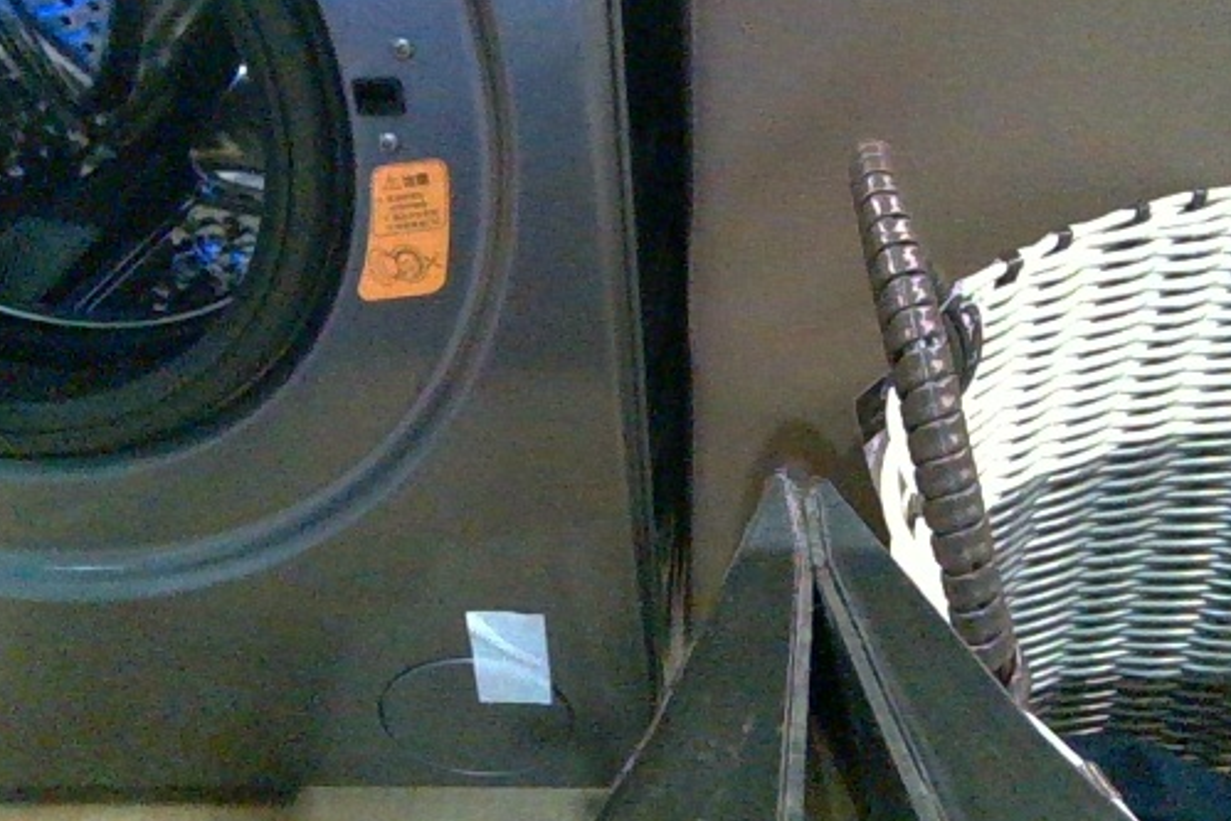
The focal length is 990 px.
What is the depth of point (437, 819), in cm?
58.2
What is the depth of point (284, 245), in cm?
41.1
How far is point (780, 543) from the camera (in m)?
0.088
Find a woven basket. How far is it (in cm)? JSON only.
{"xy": [1222, 405], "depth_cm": 42.9}
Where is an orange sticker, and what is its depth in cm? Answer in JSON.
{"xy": [410, 196], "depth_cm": 38.8}
